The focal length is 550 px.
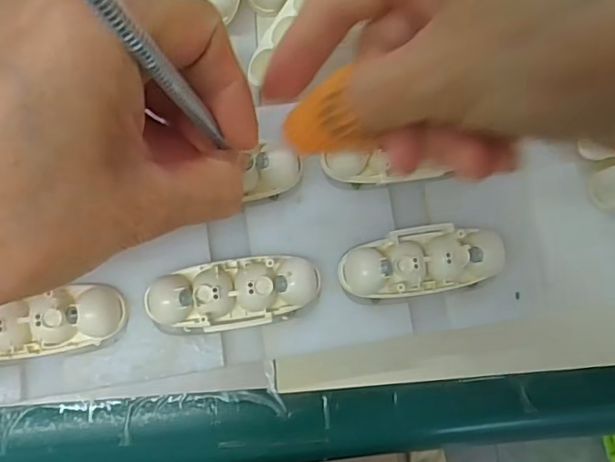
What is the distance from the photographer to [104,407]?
0.222 meters

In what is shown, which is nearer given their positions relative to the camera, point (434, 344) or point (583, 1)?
point (583, 1)

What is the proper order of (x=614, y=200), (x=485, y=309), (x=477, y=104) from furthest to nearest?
(x=614, y=200), (x=485, y=309), (x=477, y=104)

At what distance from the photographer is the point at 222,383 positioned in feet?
0.739

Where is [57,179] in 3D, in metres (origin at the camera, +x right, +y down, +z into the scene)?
(-0.057, -0.012, 0.124)

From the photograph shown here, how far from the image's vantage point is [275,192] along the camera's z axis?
0.700 feet

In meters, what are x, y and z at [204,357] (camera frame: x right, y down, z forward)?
(-0.039, 0.047, 0.206)

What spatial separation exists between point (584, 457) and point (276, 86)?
1.115m

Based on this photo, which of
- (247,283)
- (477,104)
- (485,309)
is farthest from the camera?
(485,309)

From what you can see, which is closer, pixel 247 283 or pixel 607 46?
pixel 607 46

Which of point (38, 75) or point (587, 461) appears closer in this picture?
point (38, 75)

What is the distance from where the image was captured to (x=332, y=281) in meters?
0.215

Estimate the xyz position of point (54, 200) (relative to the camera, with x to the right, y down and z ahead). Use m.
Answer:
(-0.058, -0.007, 0.125)

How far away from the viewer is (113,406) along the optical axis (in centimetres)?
22.1

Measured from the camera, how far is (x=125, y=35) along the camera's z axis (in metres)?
0.122

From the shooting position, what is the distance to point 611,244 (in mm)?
246

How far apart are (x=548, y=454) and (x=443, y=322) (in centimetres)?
99.6

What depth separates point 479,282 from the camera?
220mm

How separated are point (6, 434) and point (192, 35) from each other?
17.3 centimetres

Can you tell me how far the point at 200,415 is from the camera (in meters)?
0.223

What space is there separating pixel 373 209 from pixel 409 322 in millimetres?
47

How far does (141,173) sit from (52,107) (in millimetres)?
31

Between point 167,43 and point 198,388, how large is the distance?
0.141 metres
